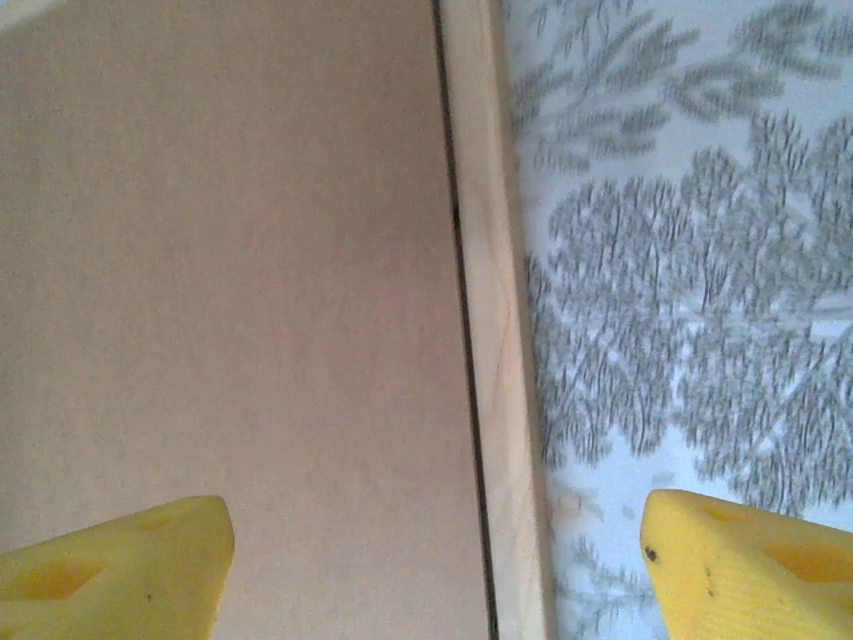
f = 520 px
Query: Alignment to the board located at (225, 267), two components please: lateral and vertical.
Result: 3.2 in left / 0.1 in up
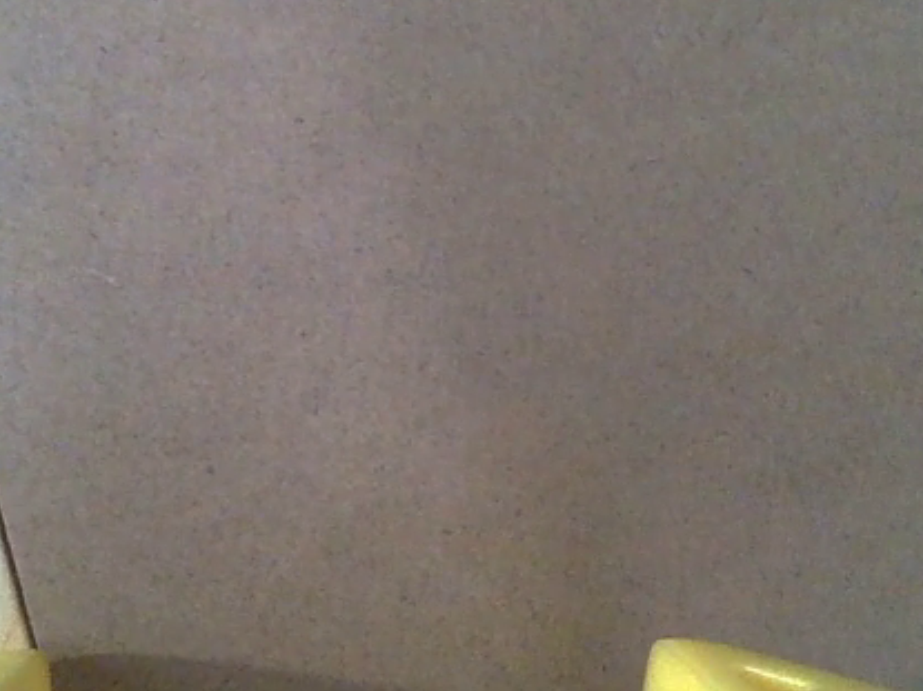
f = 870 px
Query: Alignment to the board located at (470, 225), two components please: lateral and vertical.
Result: 0.6 in right / 1.6 in up
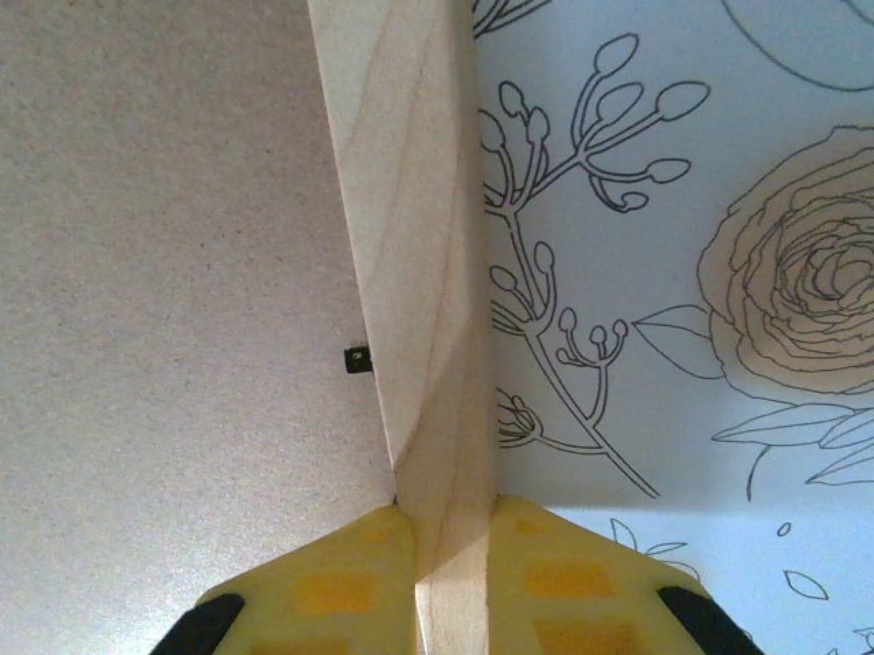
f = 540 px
Query: Alignment to the board located at (417, 273), two components please: lateral and vertical.
Result: 0.2 in left / 1.8 in up
